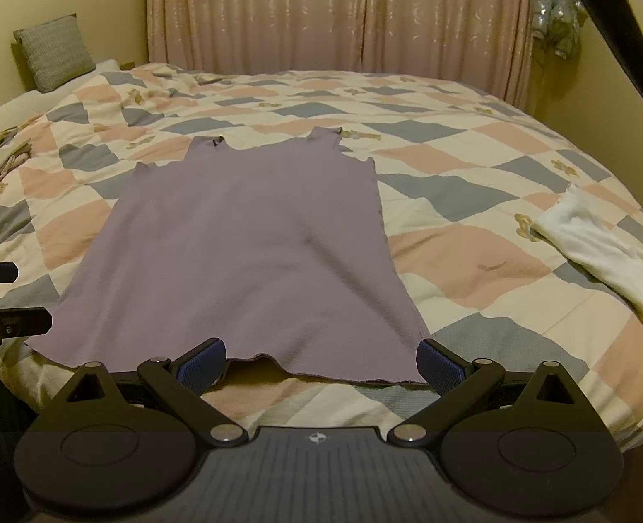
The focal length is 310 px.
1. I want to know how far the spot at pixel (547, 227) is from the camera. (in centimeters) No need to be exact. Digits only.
32
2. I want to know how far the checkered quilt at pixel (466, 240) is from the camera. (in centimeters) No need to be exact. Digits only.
32
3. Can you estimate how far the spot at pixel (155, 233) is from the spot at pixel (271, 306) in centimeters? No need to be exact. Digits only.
19
